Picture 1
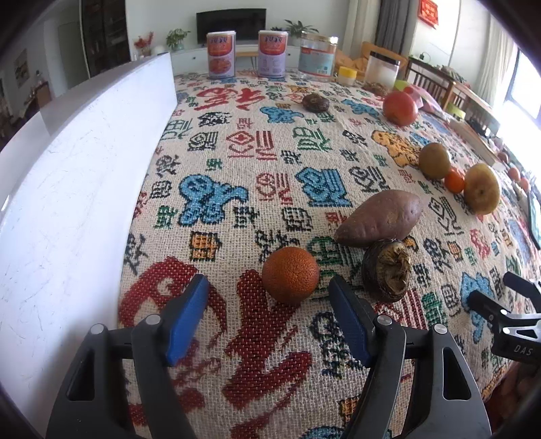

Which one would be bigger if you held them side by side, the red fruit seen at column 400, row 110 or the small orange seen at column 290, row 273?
red fruit
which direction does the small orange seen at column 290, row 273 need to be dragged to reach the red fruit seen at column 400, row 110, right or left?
right
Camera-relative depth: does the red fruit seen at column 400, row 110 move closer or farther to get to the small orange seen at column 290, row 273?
closer
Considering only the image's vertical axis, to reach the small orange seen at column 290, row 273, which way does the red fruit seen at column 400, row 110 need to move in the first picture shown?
down
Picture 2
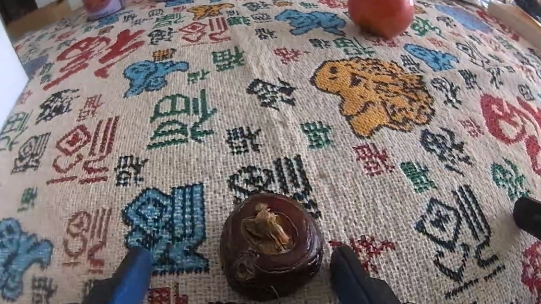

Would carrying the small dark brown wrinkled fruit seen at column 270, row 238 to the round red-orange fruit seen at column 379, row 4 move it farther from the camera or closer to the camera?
farther
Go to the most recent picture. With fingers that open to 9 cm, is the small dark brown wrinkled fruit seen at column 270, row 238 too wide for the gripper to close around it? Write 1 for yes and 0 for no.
0
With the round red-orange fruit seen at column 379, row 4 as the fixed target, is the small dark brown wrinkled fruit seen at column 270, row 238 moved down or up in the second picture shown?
up
